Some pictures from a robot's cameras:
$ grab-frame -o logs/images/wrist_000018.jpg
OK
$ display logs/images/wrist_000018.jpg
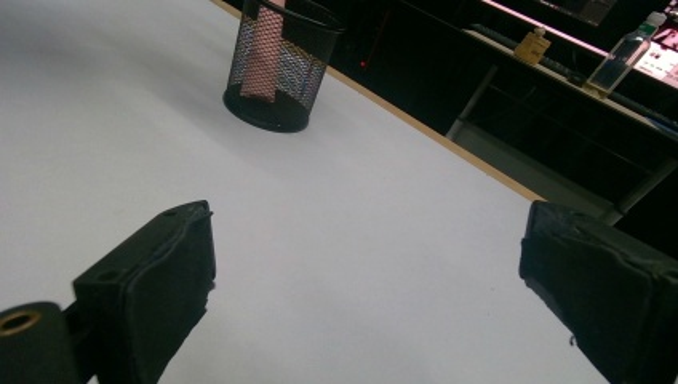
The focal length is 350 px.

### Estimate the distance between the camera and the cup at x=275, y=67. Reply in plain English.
About 279 millimeters.

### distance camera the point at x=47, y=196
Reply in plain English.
I'd say 174 millimeters.

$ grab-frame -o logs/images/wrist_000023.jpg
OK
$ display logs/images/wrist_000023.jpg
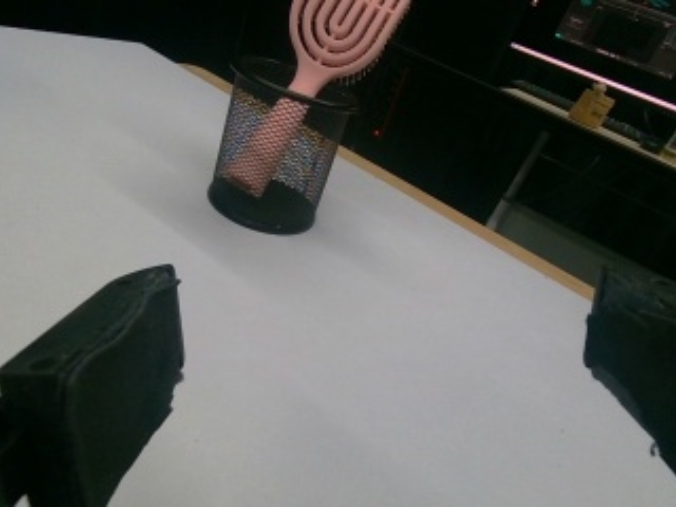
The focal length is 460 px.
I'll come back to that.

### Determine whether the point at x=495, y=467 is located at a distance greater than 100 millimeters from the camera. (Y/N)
Y

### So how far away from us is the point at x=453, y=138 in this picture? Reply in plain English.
Somewhere near 1720 millimeters.

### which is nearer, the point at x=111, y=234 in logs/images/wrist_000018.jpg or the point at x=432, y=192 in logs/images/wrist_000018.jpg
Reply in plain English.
the point at x=111, y=234 in logs/images/wrist_000018.jpg

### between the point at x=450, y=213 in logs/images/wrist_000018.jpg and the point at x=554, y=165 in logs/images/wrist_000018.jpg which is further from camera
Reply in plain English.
The point at x=554, y=165 in logs/images/wrist_000018.jpg is deeper.

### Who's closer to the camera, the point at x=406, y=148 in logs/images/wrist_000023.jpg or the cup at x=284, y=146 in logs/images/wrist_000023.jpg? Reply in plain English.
Pretty sure it's the cup at x=284, y=146 in logs/images/wrist_000023.jpg.

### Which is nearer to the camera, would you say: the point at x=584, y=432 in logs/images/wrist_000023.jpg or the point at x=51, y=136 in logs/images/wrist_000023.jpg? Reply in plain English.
That would be the point at x=584, y=432 in logs/images/wrist_000023.jpg.

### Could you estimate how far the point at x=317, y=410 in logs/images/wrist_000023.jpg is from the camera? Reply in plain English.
208 millimeters, roughly.

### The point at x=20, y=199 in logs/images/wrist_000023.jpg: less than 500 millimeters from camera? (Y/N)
Y

